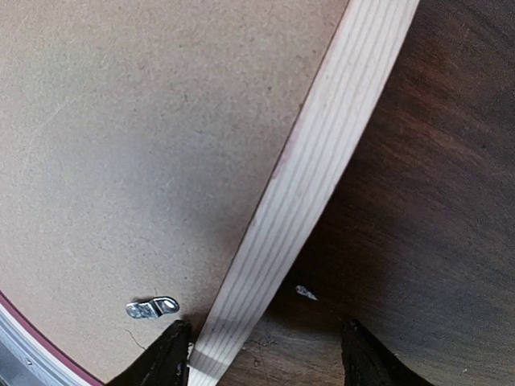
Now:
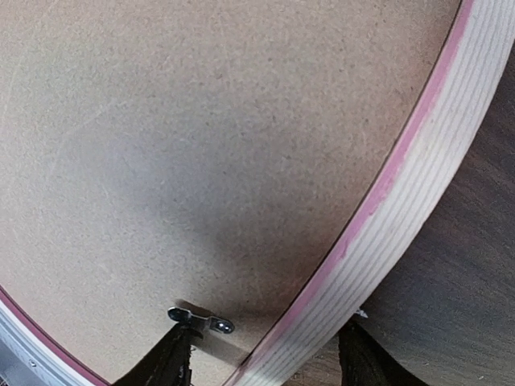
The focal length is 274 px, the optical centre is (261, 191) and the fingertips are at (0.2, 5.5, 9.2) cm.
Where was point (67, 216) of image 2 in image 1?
[38, 206]
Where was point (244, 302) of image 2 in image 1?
[182, 279]
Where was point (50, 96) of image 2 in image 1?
[22, 101]
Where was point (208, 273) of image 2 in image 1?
[149, 249]
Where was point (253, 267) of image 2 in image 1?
[184, 242]
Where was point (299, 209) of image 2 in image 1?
[215, 181]
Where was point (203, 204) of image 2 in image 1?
[136, 183]
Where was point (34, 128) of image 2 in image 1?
[11, 129]
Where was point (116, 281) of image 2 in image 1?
[79, 264]
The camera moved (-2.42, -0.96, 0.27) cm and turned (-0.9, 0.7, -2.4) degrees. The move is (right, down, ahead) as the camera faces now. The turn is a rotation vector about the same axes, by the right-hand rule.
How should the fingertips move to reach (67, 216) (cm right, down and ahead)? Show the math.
Same point in image 1: (38, 206)
Lens distortion: too large to triangulate
Estimated depth ≈ 9.4 cm
Right of the camera ≈ -8.1 cm
Down from the camera ≈ 1.1 cm
From the fingertips = (right, down, depth) - fingertips = (-8.1, 1.1, 9.4) - (0.2, 5.5, 9.2) = (-8.3, -4.4, 0.2) cm
Is that point where the fingertips would close? no
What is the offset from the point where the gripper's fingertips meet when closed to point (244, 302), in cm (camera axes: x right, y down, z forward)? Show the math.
Same point in image 1: (182, 279)
Lens distortion: small
Corrected for the turn = (182, 279) rotated by (0.9, -0.7, 2.4) degrees = (175, 271)
Shift in x = 175 - 244 = -69 px
Pixels from centre = 175 - 261 = -86 px
Depth = (focal length * move right - pixels from centre * move ahead) / shift = (274 * (-2.42) - (-86) * 0.27) / (-69) = (-663.08 - (-23.22)) / (-69) = -639.86 / (-69) = 9.3 cm
Right of the camera ≈ -0.6 cm
Down from the camera ≈ 4.0 cm
From the fingertips = (right, down, depth) - fingertips = (-0.6, 4.0, 9.3) - (0.2, 5.5, 9.2) = (-0.8, -1.5, 0.1) cm
Is that point where the fingertips would close? maybe
